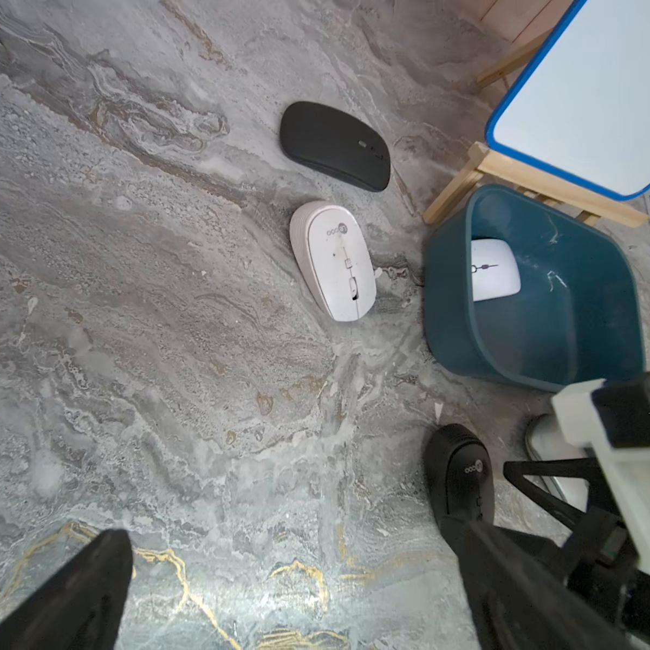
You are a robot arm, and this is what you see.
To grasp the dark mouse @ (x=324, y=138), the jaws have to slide right.
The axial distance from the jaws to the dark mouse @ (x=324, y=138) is 28.7 centimeters.
